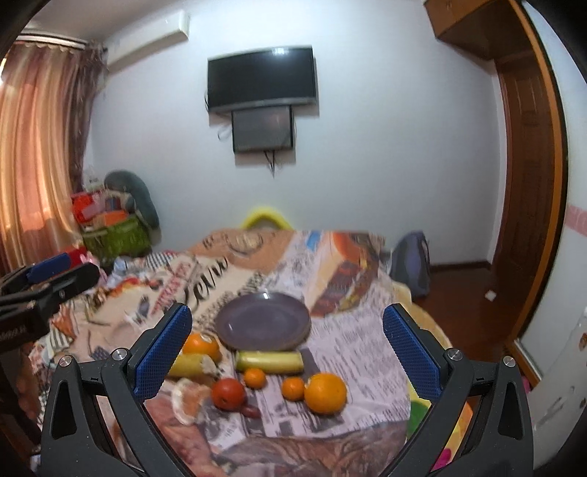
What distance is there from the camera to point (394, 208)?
1502mm

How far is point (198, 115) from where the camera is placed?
4.439 ft

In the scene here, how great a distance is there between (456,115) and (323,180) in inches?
49.28

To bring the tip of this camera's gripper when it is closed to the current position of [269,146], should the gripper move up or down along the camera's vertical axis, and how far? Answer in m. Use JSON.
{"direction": "up", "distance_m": 0.645}

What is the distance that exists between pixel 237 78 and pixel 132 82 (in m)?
1.032

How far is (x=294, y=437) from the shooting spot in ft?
0.706

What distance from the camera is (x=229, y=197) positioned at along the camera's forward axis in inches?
61.17

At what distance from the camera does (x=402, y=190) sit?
4.760 ft

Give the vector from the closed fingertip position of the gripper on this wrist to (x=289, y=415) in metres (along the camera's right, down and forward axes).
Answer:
(0.003, 0.205, 0.121)

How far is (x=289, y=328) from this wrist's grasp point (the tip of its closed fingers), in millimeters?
326

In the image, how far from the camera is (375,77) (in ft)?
3.861

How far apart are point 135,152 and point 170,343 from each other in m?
1.963

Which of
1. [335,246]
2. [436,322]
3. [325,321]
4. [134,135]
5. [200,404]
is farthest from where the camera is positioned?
[134,135]

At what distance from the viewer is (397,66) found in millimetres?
1118

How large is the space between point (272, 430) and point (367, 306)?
0.340m

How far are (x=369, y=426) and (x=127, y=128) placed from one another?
2.212m

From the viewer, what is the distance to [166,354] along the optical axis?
8.3cm

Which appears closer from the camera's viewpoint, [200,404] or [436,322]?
[200,404]

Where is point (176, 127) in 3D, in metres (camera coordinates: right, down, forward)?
(-0.818, -0.853, 1.385)

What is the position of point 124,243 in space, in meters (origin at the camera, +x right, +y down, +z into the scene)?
(-1.173, 0.006, 1.347)

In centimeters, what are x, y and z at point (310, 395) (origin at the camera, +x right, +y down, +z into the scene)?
(3.2, 20.4, 25.4)

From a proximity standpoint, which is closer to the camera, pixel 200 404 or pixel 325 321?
pixel 200 404

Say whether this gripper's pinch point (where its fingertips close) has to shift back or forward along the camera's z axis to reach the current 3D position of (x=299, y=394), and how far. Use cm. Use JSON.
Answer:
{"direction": "forward", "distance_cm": 14.2}

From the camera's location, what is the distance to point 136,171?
59.12 inches

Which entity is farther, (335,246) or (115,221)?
(115,221)

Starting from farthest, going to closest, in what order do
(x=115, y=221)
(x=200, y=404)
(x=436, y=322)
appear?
(x=115, y=221) → (x=436, y=322) → (x=200, y=404)

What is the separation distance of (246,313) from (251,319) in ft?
0.070
